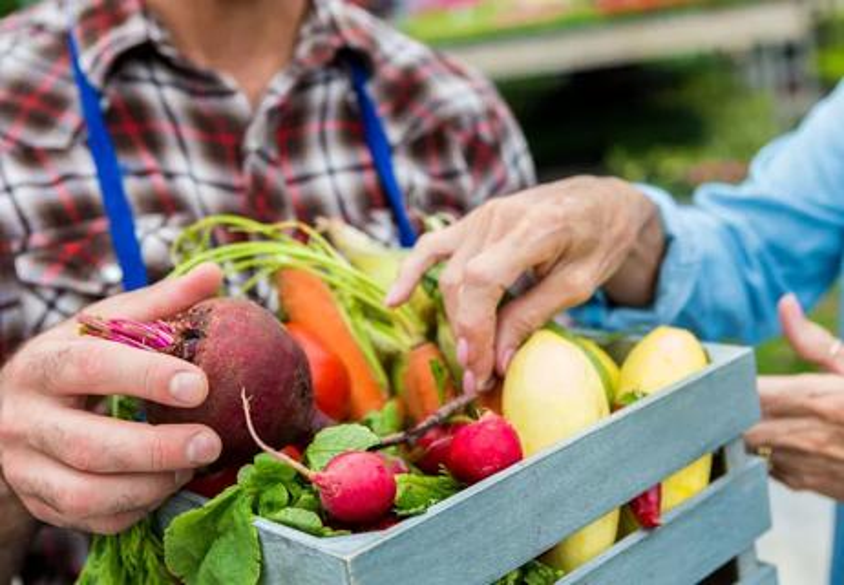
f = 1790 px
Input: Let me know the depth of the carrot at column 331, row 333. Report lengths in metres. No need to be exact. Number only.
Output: 1.3
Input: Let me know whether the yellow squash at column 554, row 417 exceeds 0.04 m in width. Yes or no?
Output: yes
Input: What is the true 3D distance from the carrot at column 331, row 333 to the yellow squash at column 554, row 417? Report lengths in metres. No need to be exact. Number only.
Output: 0.2
